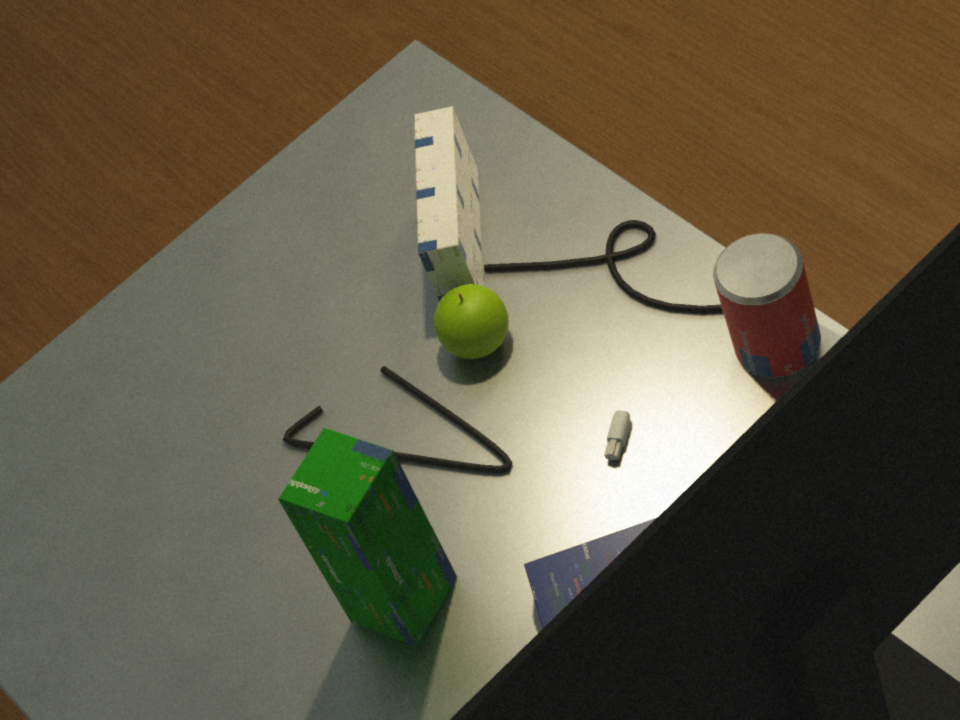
Please report the distance between the lens and pixel <950, 660>. Answer: 5.9 ft.
Distance of the can at <767, 304> relative to the plug at <617, 434>? Answer: 0.6 ft.
Let me know the depth of pixel <525, 569>. Answer: 6.3 ft.
Is the camera closer to pixel <263, 78> than to the plug at <617, 434>? (Y/N) Answer: N.
Depth ordering question: the box at <369, 535> in front of pixel <389, 332> relative to the camera? (Y/N) Answer: Y.
Now determine: the can at <767, 304> or pixel <722, 228>, which is farther from the camera? Answer: Pixel <722, 228>.
